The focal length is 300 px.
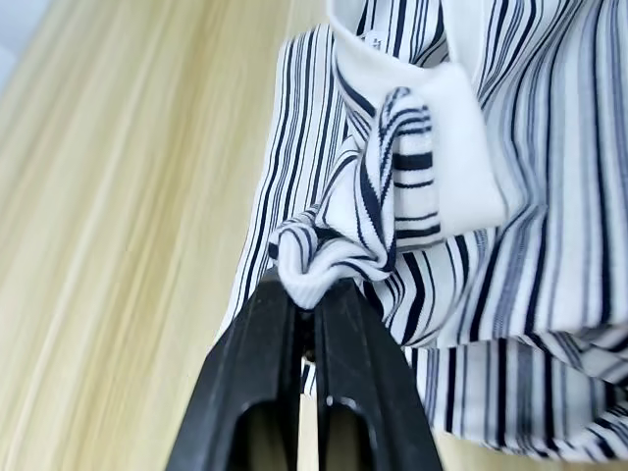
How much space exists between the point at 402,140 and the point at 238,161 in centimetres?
20.2

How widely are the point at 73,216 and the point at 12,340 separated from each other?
14.2cm

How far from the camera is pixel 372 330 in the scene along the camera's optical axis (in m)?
0.064

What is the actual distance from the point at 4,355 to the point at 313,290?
16.13 inches

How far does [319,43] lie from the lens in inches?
9.74

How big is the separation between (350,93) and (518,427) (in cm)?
15.4

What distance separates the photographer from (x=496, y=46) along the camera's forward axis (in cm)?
14.1

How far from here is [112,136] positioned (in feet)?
1.164

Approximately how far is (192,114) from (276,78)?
0.098 m

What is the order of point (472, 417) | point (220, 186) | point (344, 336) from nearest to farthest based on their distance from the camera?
point (344, 336) < point (472, 417) < point (220, 186)

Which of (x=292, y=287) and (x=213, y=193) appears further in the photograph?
(x=213, y=193)

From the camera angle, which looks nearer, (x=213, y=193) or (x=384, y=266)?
(x=384, y=266)

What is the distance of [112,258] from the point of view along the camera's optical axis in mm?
280

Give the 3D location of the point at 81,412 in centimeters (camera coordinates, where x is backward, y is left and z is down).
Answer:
(-23.2, 18.4, 12.6)

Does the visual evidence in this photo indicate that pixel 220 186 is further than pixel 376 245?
Yes

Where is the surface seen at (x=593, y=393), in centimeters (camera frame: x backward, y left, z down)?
(-11.3, -10.6, 5.5)

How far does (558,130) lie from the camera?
13.6 centimetres

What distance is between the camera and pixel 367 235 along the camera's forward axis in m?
0.075

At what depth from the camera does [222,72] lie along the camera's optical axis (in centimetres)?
30.2

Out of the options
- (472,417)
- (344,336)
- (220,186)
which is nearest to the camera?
(344,336)

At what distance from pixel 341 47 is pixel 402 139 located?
3.10 inches

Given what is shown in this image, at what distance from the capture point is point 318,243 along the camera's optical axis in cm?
7.8

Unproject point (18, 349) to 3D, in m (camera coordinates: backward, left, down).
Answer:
(-0.294, 0.300, 0.099)
